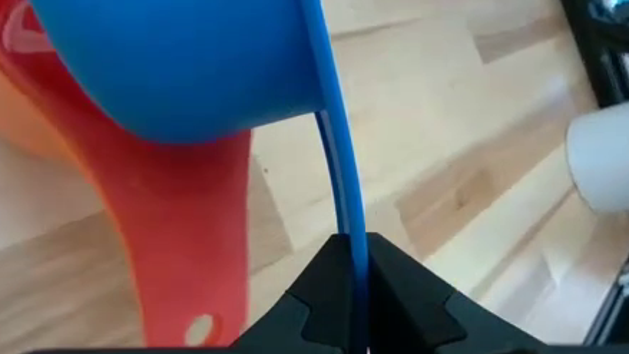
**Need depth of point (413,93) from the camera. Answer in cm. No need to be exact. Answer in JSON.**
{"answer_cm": 30}

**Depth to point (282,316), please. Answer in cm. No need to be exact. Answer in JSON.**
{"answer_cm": 7}

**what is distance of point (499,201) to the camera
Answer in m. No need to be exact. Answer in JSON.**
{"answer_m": 0.34}

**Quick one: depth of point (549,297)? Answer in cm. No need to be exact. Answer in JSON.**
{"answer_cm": 36}

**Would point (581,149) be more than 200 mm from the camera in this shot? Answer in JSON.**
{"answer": true}

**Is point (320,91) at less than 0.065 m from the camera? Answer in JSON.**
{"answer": false}

